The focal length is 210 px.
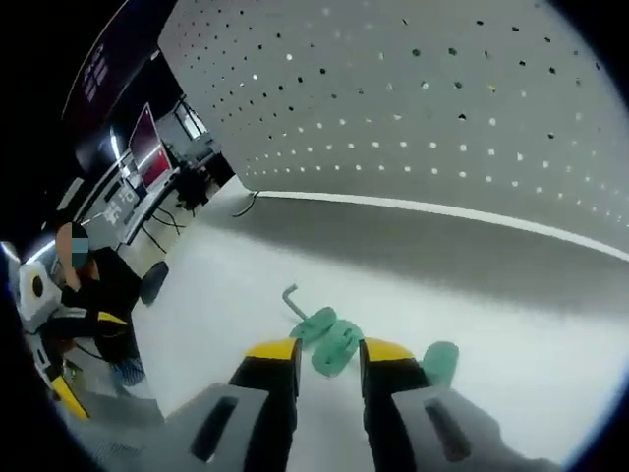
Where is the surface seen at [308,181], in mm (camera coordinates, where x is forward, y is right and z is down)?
(258, -25, -77)

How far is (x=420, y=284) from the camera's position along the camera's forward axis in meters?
0.153

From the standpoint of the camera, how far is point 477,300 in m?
0.124

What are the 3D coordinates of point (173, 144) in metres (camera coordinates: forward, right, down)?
(3.275, -3.403, -2.158)

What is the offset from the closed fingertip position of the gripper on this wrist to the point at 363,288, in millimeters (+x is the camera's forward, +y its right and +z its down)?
(43, 19, -16)

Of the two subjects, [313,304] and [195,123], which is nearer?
[313,304]

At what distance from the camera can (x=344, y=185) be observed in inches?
9.14

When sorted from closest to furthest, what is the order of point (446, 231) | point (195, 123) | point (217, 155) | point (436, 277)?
point (436, 277) < point (446, 231) < point (217, 155) < point (195, 123)

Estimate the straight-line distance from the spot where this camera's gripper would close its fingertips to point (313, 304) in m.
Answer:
0.056

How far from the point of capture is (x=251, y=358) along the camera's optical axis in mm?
76

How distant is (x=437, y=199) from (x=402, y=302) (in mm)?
104

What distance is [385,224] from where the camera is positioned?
0.206m

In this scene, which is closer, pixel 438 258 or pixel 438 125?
pixel 438 125

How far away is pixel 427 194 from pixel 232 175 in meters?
2.499

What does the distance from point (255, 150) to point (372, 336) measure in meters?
0.264

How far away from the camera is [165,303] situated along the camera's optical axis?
26.9 cm

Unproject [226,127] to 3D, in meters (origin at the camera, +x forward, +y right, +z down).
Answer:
(0.239, -0.144, -0.163)

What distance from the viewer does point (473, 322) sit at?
116mm

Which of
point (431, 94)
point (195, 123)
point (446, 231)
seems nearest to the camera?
point (431, 94)

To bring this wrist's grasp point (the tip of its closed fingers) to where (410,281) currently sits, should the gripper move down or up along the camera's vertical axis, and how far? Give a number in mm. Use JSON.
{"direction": "up", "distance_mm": 23}

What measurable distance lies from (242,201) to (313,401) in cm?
35.5

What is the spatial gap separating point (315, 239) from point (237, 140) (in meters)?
0.187

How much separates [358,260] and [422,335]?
0.298 ft

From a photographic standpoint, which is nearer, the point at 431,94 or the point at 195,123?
the point at 431,94

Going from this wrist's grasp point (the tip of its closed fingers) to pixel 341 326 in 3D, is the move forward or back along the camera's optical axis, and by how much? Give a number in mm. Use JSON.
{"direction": "forward", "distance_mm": 24}

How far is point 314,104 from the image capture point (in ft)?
0.526

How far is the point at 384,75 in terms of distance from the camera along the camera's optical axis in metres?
0.111
